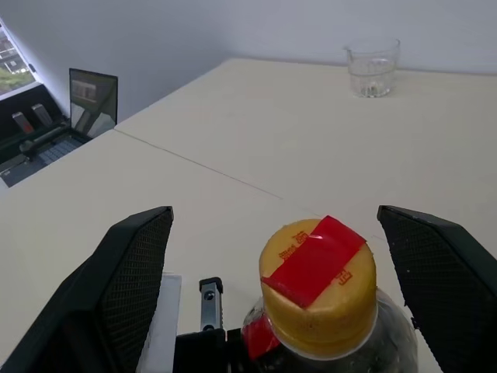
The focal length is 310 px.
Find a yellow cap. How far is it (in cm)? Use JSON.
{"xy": [328, 329], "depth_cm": 7.6}
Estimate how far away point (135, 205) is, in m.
0.428
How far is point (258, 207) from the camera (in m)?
0.372
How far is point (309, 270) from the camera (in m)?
0.081
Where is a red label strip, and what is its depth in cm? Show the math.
Pixel: (306, 273)
Edges: (299, 247), (332, 278)
Size in pixels = sqrt((332 - 299)^2 + (278 - 247)^2) = 45 px
Physical size ≈ 1.2 cm
Distance from the camera = focal length * physical size / size in pixels = 310 * 1.2 / 45 = 8.3 cm
